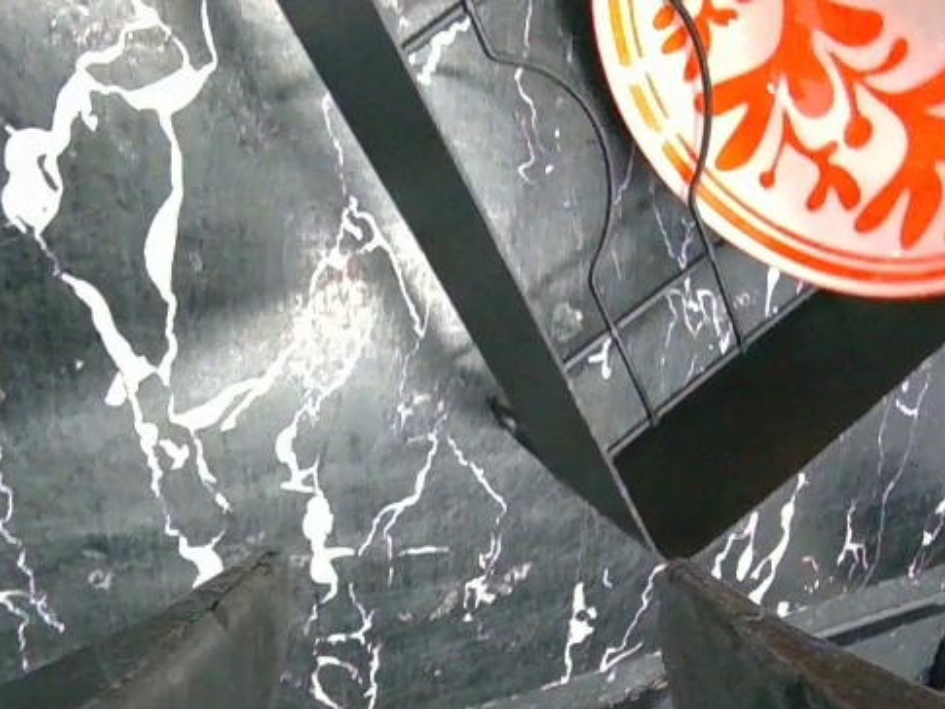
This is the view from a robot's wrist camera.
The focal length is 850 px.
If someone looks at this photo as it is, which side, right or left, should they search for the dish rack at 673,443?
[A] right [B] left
A
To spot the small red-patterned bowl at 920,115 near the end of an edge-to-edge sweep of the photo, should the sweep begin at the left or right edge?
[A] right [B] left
B
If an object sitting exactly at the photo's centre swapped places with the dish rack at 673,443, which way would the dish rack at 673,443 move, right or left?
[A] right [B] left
B
